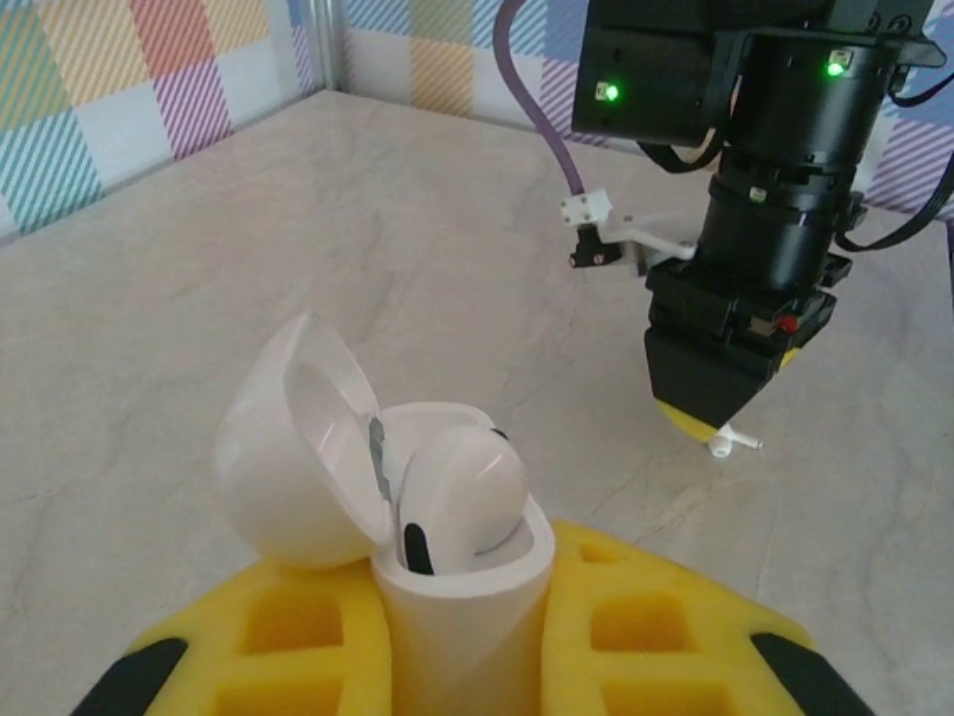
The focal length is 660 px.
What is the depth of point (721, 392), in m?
0.309
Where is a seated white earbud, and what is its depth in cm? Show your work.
Pixel: (464, 493)
Edge pixels: (400, 500), (526, 500)
Size in the image = 526 − 400 = 126 px
Actual size ≈ 1.4 cm
Distance = focal length × actual size ÷ size in the image = 660 × 1.4 ÷ 126 = 7.3 cm
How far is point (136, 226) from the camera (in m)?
0.581
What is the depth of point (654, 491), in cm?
35.8
